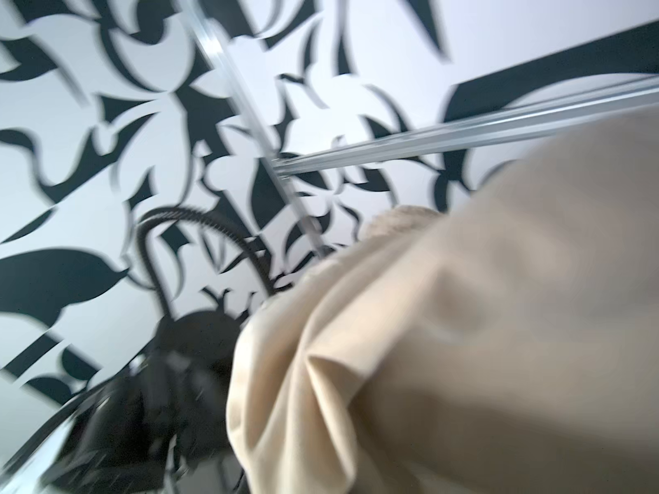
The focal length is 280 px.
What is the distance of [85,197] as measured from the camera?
1.624ft

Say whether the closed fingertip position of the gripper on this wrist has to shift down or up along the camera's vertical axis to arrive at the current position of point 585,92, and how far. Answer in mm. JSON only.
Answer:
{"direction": "up", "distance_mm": 207}

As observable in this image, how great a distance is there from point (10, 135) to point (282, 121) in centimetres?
52.3

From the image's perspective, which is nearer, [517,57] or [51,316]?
[517,57]

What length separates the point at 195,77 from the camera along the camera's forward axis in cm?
60.5

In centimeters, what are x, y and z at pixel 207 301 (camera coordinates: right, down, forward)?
(-33.5, 14.0, 71.6)

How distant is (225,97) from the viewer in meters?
0.661

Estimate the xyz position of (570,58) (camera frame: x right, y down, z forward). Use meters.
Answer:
(0.249, -0.186, 0.331)

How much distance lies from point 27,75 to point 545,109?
2.585 ft

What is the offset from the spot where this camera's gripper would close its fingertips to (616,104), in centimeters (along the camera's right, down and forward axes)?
(30.2, -18.7, 23.4)

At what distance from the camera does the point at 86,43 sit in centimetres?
46.4

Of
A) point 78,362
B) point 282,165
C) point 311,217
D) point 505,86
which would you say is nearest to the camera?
point 505,86

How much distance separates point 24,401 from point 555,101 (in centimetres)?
98.3

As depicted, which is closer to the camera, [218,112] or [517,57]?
[517,57]

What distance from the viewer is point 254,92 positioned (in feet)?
2.216

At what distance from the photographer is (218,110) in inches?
25.74

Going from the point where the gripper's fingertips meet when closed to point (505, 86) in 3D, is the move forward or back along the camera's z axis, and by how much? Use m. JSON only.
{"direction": "forward", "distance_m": 0.288}

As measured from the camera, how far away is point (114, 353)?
571mm

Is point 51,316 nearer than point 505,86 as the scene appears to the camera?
No

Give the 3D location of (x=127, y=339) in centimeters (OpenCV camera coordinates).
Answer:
(-47.1, 20.2, 58.3)

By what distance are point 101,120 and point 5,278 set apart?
330 mm

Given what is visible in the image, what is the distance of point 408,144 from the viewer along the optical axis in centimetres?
51.2

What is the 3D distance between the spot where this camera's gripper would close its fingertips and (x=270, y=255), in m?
0.757

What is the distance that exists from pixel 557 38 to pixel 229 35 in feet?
1.935

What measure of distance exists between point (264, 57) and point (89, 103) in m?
0.361

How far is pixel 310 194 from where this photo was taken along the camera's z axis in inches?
32.78

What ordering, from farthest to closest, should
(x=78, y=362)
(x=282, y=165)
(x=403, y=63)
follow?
(x=282, y=165)
(x=78, y=362)
(x=403, y=63)
